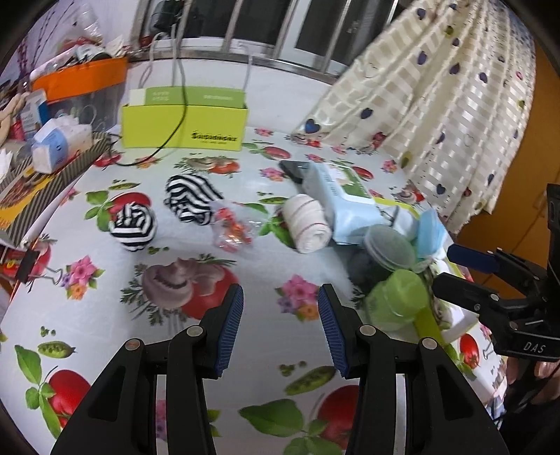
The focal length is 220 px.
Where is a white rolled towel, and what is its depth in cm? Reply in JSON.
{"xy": [308, 224], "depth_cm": 23.9}
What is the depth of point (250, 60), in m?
0.42
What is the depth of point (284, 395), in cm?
13.9
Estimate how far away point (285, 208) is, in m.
0.28
